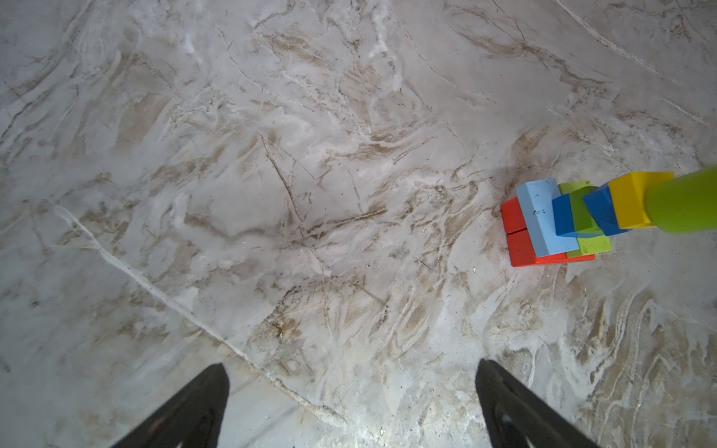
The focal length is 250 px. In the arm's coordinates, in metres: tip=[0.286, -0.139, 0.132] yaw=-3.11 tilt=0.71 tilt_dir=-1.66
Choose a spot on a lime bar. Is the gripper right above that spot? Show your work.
Lime bar: pixel (591, 245)
Spot straight below the gripper: (335, 336)
Offset right in the image ≈ 0.209 m
Offset up in the image ≈ 0.069 m
Image right, in the arm's axes = (cos(yaw), sin(yaw)) = (cos(-3.11), sin(-3.11)) = (-1.000, -0.032)
Image up, in the arm's axes = (-sin(yaw), cos(yaw)) = (0.032, -1.000)
Move = offset right × image right + offset up × image up = 0.209 × (-1.000, -0.032) + 0.069 × (0.032, -1.000) = (-0.207, -0.076) m
Target = tip + move = (0.286, -0.139) + (-0.207, -0.076) = (0.079, -0.215) m
Distance to move = √((-0.207)² + (-0.076)²) = 0.221 m
Lined up (within 0.02 m)? 0.221 ≥ 0.02, so no
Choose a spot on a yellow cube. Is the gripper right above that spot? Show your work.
Yellow cube: pixel (636, 202)
Spot straight below the gripper: (335, 336)
Offset right in the image ≈ 0.178 m
Offset up in the image ≈ 0.081 m
Image right, in the arm's axes = (cos(yaw), sin(yaw)) = (cos(-3.11), sin(-3.11)) = (-1.000, -0.032)
Image up, in the arm's axes = (-sin(yaw), cos(yaw)) = (0.032, -1.000)
Move = offset right × image right + offset up × image up = 0.178 × (-1.000, -0.032) + 0.081 × (0.032, -1.000) = (-0.175, -0.087) m
Target = tip + move = (0.286, -0.139) + (-0.175, -0.087) = (0.111, -0.226) m
Distance to move = √((-0.175)² + (-0.087)²) = 0.195 m
Lined up (within 0.02 m)? 0.195 ≥ 0.02, so no
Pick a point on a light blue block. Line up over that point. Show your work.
Light blue block: pixel (543, 217)
Spot straight below the gripper: (335, 336)
Offset right in the image ≈ 0.171 m
Offset up in the image ≈ 0.091 m
Image right, in the arm's axes = (cos(yaw), sin(yaw)) = (cos(-3.11), sin(-3.11)) = (-1.000, -0.032)
Image up, in the arm's axes = (-sin(yaw), cos(yaw)) = (0.032, -1.000)
Move = offset right × image right + offset up × image up = 0.171 × (-1.000, -0.032) + 0.091 × (0.032, -1.000) = (-0.168, -0.096) m
Target = tip + move = (0.286, -0.139) + (-0.168, -0.096) = (0.118, -0.235) m
Distance to move = √((-0.168)² + (-0.096)²) = 0.193 m
Lined up to begin with (within 0.02 m)? 0.193 ≥ 0.02, so no
